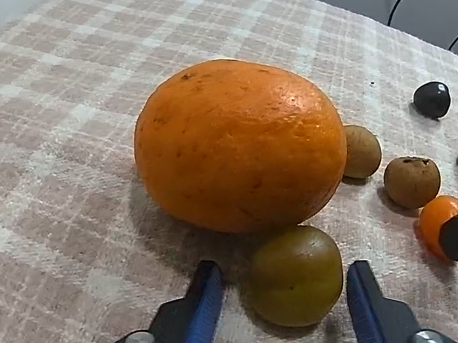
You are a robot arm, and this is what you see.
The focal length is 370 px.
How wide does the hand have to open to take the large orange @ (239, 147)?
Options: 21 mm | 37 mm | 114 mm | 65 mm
65 mm
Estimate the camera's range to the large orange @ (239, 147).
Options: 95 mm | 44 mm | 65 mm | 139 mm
95 mm
